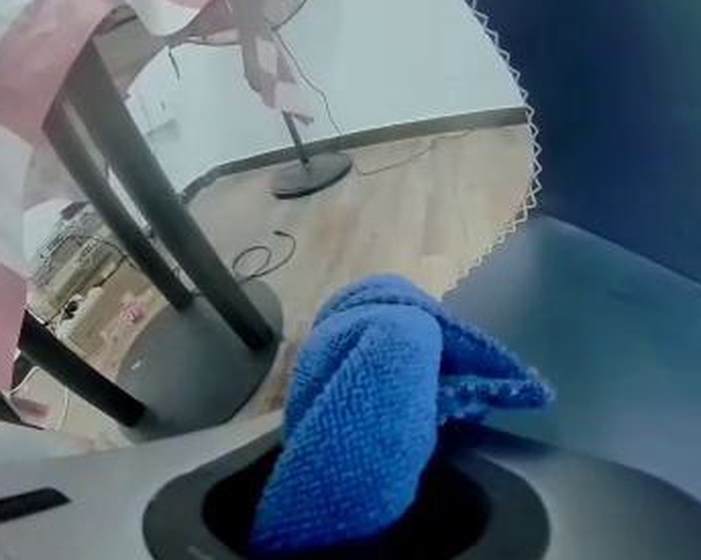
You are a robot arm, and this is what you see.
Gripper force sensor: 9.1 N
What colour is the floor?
The floor is a light brown wood colour.

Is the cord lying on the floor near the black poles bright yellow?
No, the cord on the floor near the poles is dark, not bright yellow.

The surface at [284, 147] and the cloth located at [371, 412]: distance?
They're about 184.7 cm apart.

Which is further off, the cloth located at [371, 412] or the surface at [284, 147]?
I think the surface at [284, 147].

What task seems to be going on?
Handling a cloth with the gripper

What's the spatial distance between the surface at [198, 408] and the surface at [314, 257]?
About 55.6 cm apart.

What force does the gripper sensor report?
9.1 N

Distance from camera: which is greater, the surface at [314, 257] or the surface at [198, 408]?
It would be the surface at [314, 257].

